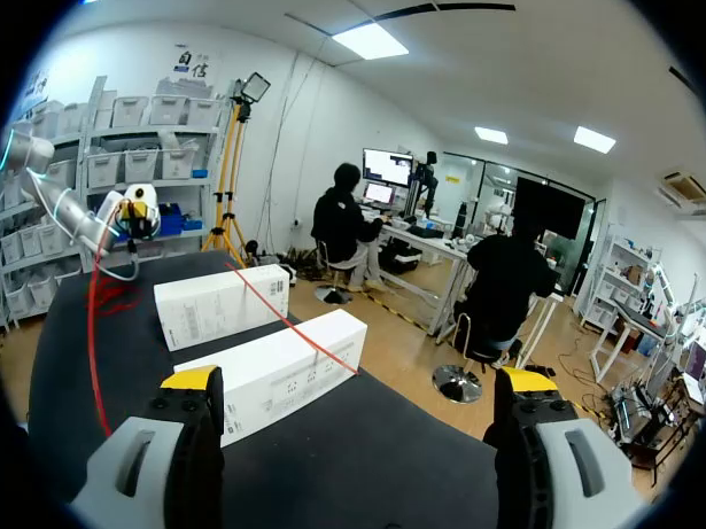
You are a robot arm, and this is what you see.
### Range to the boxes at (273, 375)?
Seen from the camera, the boxes at (273, 375) lies at a depth of 24.6cm.

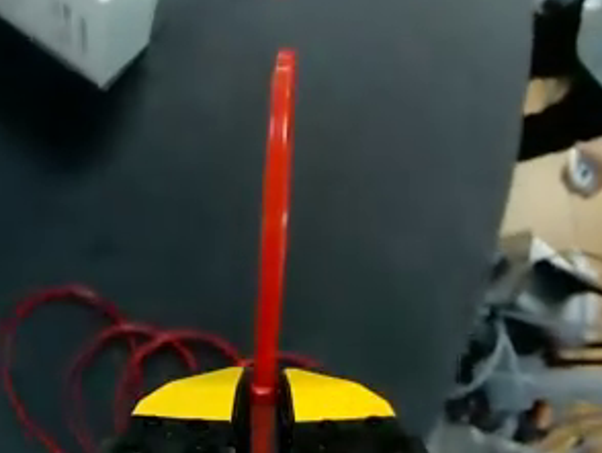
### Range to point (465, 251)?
Seen from the camera, point (465, 251) lies at a depth of 41.4cm.

